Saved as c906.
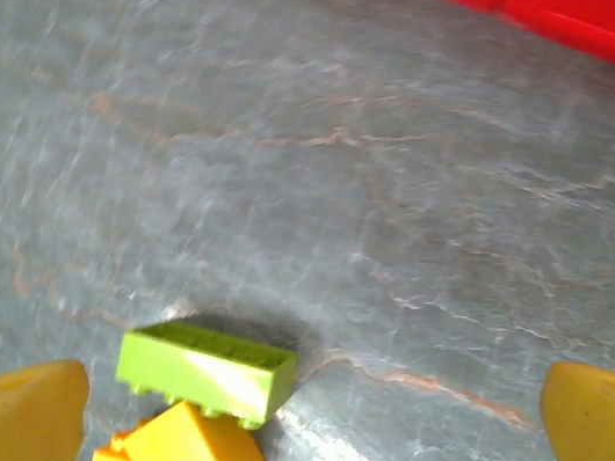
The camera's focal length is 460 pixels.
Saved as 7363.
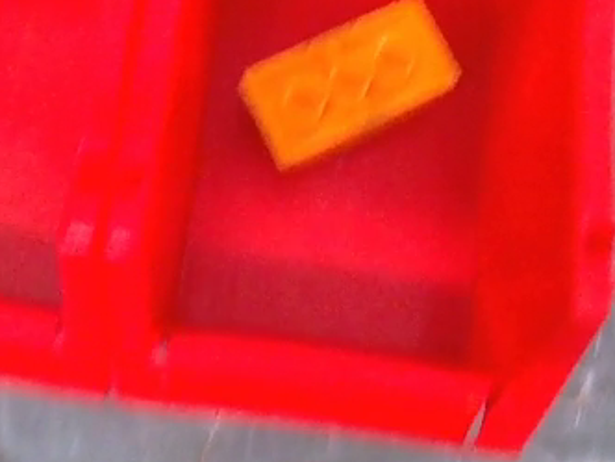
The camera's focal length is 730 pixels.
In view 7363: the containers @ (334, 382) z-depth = 20.0 cm
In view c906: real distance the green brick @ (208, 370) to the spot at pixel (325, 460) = 6.4 cm
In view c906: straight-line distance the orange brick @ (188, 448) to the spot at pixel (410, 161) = 14.0 cm
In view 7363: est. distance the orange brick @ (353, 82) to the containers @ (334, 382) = 9.7 cm
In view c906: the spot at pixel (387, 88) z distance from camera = 19.2 cm
